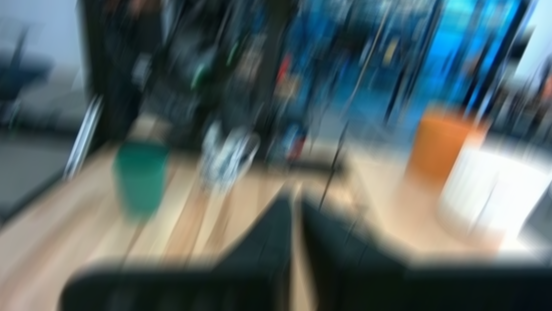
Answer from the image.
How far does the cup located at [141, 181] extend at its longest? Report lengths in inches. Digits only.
4.7
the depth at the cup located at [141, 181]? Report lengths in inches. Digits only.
16.6
